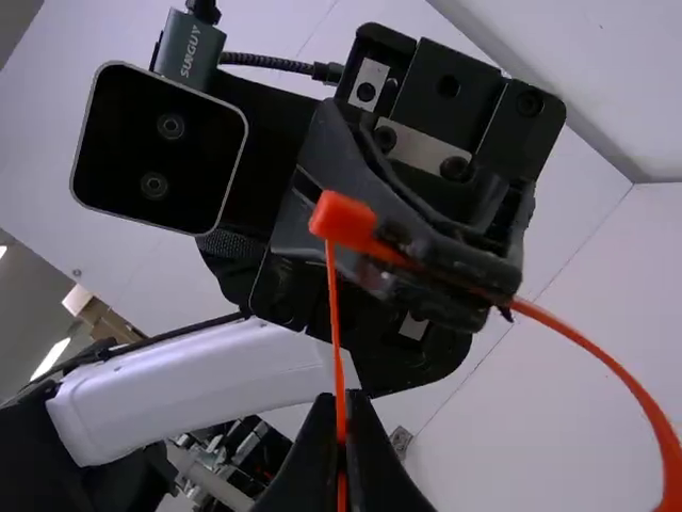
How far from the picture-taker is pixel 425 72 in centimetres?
12.4

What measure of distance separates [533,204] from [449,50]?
53 millimetres

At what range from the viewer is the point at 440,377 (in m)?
0.22

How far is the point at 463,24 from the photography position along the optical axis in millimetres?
703

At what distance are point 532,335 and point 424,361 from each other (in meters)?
0.62

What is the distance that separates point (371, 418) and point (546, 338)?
2.224 ft

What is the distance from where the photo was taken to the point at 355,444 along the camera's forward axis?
0.223ft

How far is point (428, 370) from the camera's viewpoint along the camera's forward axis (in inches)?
8.43

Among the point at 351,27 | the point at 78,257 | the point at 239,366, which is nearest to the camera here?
the point at 239,366

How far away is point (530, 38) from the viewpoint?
2.116 ft

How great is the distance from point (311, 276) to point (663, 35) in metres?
0.58

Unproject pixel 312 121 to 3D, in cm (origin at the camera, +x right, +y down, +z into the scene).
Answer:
(-0.8, -4.0, 12.0)

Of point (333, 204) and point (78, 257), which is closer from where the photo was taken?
point (333, 204)

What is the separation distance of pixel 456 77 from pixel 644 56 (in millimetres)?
566

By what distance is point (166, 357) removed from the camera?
239 mm

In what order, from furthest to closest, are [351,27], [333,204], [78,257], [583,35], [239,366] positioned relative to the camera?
[78,257] → [351,27] → [583,35] → [239,366] → [333,204]

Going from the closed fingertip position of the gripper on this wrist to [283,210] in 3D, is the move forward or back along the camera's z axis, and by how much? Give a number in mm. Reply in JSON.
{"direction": "forward", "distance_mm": 30}

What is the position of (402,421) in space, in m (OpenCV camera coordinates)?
(0.115, 0.308, 0.800)

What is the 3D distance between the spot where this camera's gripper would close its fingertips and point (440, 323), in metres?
0.05

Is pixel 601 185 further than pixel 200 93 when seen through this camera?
Yes

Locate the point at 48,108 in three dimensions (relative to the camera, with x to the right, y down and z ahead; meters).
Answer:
(-0.508, -0.264, 0.716)

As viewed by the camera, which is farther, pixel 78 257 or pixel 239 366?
pixel 78 257

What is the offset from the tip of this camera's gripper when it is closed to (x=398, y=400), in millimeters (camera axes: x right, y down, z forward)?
(105, 231, 700)

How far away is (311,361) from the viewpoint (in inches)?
8.82

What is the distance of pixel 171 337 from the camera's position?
26.5 centimetres

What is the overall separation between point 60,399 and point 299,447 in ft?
0.77

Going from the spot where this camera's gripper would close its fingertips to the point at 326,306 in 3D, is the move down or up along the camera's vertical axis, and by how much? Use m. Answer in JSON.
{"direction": "up", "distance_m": 0.020}
